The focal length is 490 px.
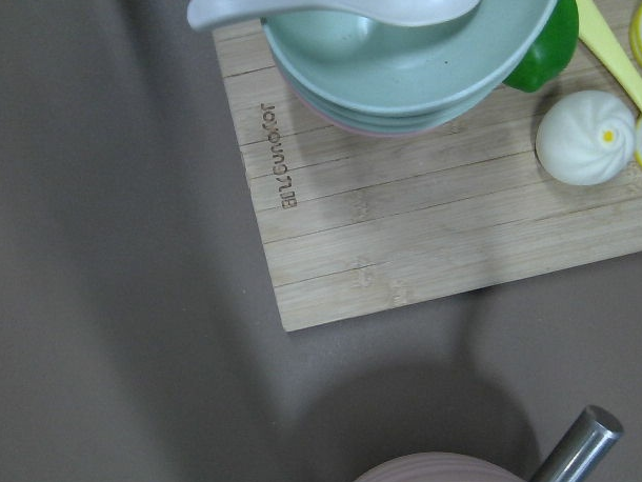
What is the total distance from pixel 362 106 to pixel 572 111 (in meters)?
0.164

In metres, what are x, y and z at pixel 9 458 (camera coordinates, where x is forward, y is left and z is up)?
(0.357, 0.231, -0.161)

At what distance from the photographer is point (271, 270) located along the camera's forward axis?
333 millimetres

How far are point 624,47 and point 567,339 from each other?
8.10 inches

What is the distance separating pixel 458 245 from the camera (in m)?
0.336

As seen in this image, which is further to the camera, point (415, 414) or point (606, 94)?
point (415, 414)

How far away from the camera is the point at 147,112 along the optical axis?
1.099 ft

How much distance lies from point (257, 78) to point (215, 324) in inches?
6.85

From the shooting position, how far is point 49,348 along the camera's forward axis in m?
0.350

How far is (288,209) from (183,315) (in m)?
0.110

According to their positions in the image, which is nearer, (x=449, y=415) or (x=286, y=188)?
(x=286, y=188)

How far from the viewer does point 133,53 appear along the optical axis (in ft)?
1.085

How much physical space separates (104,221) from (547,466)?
0.312m

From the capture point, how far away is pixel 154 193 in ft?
1.118

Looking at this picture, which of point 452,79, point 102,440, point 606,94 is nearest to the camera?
point 452,79

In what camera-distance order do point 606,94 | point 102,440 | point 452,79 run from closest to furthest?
point 452,79, point 606,94, point 102,440

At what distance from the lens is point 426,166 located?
12.95 inches

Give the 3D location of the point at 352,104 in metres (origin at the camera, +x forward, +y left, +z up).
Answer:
(0.214, -0.014, 0.060)

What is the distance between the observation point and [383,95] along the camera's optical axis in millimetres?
253

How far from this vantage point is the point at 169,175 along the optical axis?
34.0 cm

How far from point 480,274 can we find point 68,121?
0.995 feet

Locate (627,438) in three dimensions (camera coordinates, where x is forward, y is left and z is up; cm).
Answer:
(37.0, -23.4, -15.1)

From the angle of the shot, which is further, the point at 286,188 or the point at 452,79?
the point at 286,188
